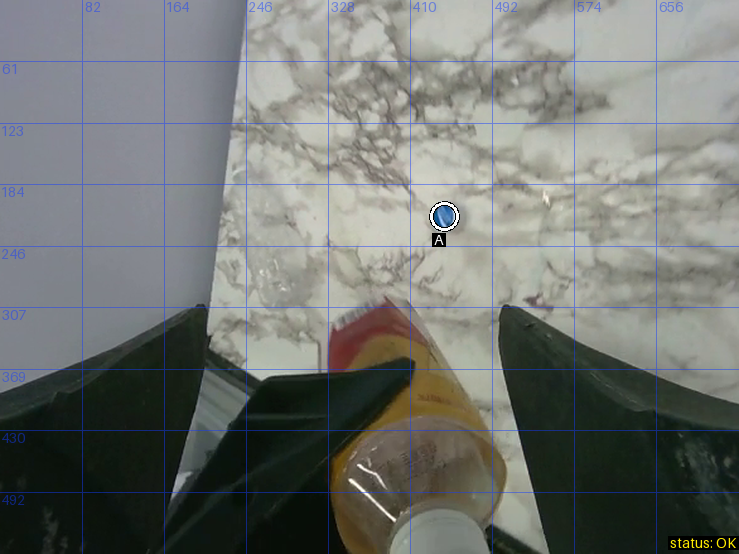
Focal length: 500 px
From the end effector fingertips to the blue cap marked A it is 34.0 cm.
